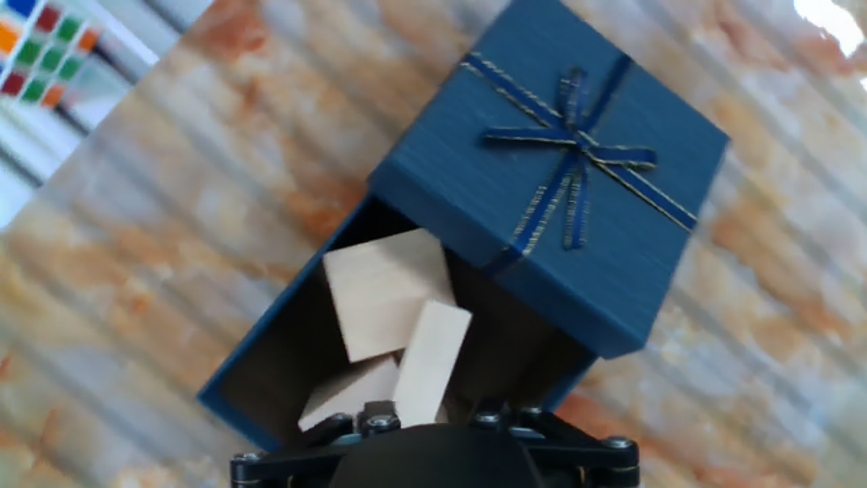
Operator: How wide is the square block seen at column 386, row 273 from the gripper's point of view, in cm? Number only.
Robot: 6.0
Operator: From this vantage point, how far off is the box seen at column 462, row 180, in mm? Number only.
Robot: 284
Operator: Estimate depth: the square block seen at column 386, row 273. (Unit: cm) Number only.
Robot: 31.6
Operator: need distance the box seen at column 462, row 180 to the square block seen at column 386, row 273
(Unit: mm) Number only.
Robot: 66
